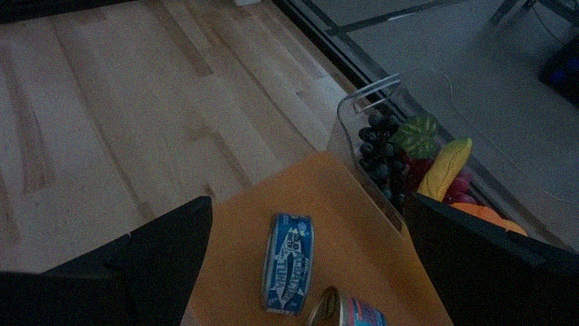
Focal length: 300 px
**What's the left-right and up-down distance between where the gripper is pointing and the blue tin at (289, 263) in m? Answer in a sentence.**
I'd say 0.010 m to the left and 0.096 m down.

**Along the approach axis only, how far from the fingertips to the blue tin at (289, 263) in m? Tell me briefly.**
Around 0.086 m forward.

